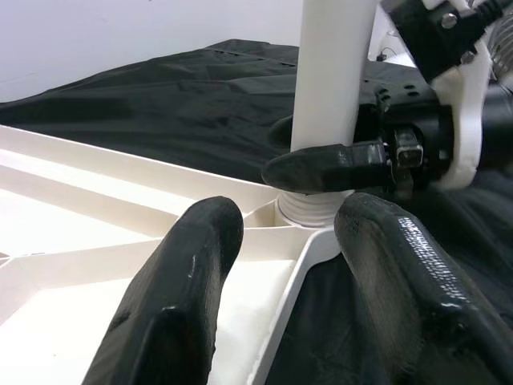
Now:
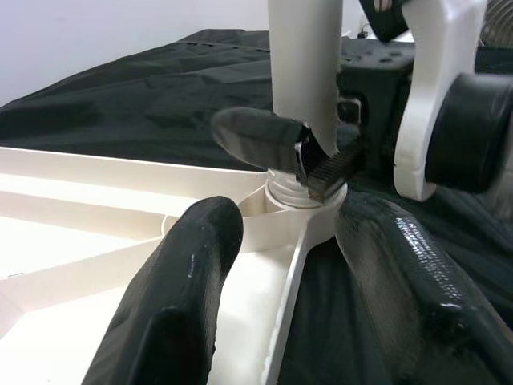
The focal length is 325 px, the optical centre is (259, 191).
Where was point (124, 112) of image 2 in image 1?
[155, 111]
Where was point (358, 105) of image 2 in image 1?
moved
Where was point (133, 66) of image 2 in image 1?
[164, 69]
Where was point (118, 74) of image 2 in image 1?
[150, 75]
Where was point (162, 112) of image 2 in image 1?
[190, 115]
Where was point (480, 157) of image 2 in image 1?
moved
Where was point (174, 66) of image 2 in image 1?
[202, 72]
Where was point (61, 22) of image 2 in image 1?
[102, 22]
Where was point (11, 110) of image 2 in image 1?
[50, 98]
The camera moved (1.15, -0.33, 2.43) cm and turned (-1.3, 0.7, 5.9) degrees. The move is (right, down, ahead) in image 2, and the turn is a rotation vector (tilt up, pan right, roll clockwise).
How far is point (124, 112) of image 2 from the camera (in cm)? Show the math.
Same point in image 1: (155, 111)
Lens distortion: small
Corrected for the turn = (155, 111) rotated by (1.3, -0.7, -5.9) degrees = (142, 114)
Disparity in x = 142 - 124 = 18 px
Pixels from centre = 142 - 259 = -117 px
Depth = (focal length · move right - pixels from centre · move ahead) / disparity = (325 · 1.15 - (-117) · 2.43) / 18 = (373.75 - (-284.31)) / 18 = 658.06 / 18 = 36.6 cm
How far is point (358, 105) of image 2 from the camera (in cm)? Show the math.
Same point in image 1: it moved, so can't triangulate
Estimated depth ≈ 13.8 cm
